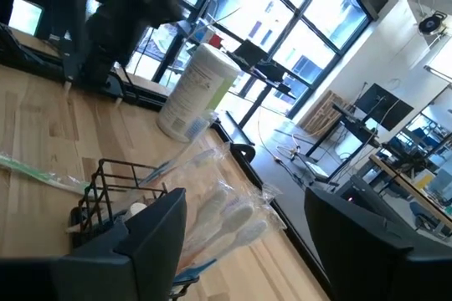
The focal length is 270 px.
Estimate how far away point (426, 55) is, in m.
4.647
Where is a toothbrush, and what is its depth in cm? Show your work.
Position in the image: (249, 233)
Opposite edges: (188, 278), (266, 221)
Size in pixels = sqrt((266 - 188)^2 + (278 - 221)^2) = 97 px
Real size: about 8.5 cm
Distance = focal length * real size / size in pixels = 270 * 8.5 / 97 = 23.7 cm
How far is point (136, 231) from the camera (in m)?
0.069
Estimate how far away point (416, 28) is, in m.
4.487
